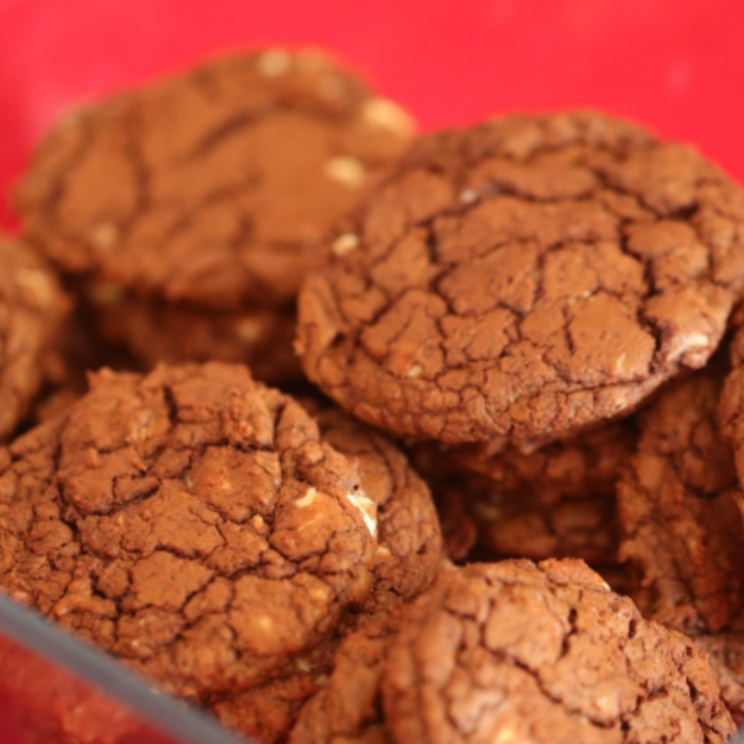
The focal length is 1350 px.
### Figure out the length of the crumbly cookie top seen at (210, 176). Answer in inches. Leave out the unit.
2.5

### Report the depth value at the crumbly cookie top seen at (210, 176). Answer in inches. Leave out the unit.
8.4

